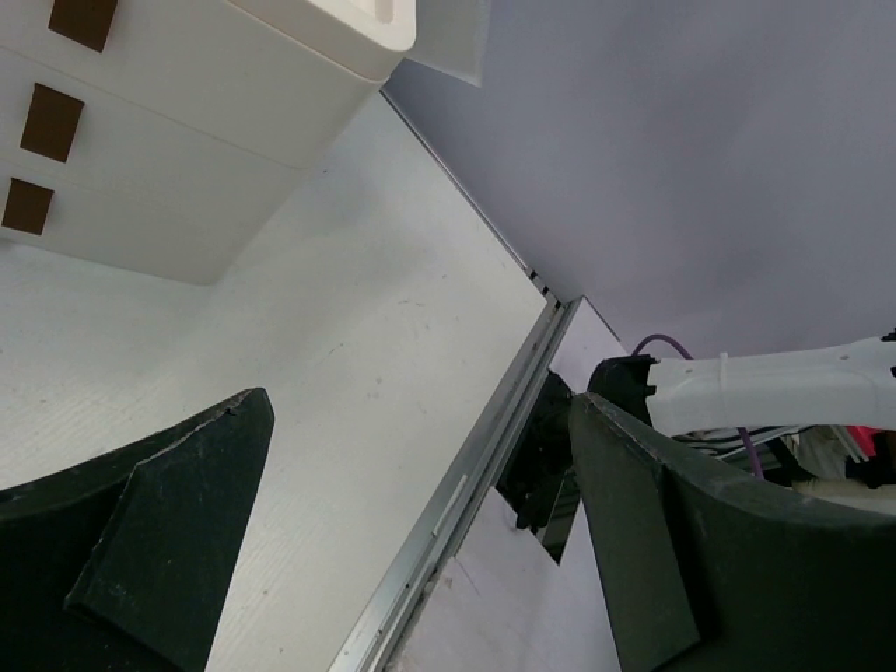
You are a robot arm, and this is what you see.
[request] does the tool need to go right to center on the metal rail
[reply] yes
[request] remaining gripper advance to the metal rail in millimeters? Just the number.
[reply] 151
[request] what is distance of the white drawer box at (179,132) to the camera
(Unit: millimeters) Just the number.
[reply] 292
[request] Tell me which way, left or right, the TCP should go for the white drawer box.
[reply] left
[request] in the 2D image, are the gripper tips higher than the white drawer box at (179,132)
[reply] no
